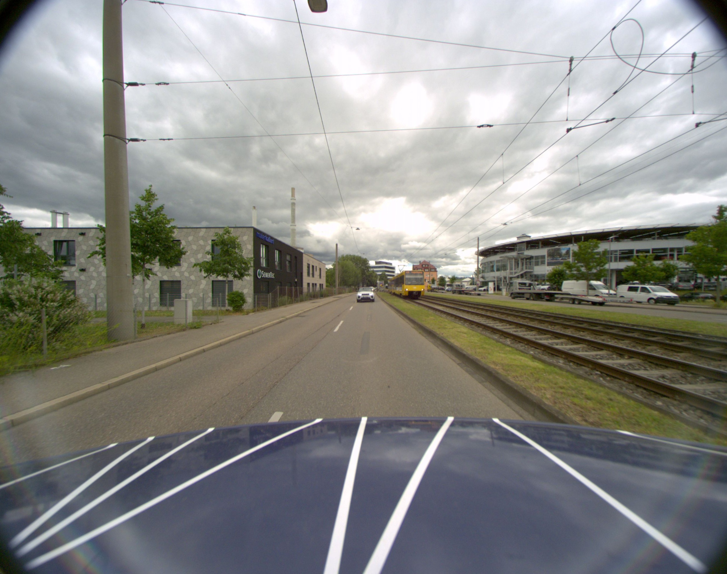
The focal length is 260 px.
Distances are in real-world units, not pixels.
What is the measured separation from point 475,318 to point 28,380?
44.8ft

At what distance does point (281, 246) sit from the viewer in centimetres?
3099

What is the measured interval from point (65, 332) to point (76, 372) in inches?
80.3

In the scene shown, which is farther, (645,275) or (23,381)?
(645,275)

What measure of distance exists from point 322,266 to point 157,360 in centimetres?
5168

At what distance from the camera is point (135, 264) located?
925cm

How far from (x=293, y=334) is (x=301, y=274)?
31.4 m

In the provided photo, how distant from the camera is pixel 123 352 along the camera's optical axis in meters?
6.52

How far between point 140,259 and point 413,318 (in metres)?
10.5

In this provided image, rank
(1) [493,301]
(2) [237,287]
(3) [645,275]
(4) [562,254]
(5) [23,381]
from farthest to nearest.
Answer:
1. (4) [562,254]
2. (3) [645,275]
3. (2) [237,287]
4. (1) [493,301]
5. (5) [23,381]

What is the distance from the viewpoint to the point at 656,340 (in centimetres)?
732

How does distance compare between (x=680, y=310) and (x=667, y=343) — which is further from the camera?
(x=680, y=310)

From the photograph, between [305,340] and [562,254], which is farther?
[562,254]

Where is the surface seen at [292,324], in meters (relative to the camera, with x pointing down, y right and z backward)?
(1.68, -3.58, -12.53)

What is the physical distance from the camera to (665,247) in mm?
50842

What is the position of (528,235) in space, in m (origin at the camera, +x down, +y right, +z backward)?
(-12.59, 37.84, -58.93)

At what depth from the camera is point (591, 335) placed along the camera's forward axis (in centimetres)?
808

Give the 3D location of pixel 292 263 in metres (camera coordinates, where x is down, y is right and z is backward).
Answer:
(-3.67, -10.13, -35.52)

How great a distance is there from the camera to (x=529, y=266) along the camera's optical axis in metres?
59.3

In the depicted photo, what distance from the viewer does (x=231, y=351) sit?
7189mm

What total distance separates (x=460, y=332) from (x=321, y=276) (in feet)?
168

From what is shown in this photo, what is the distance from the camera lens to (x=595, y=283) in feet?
103

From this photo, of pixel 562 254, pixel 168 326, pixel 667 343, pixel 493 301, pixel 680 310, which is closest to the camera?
pixel 667 343
